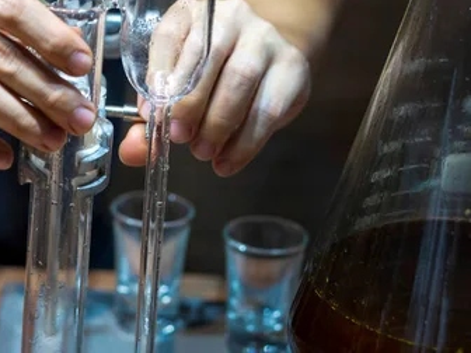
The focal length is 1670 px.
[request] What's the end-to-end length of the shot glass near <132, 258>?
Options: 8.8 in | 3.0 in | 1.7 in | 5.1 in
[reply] 3.0 in
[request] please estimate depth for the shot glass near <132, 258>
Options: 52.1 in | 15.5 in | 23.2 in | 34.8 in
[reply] 34.8 in
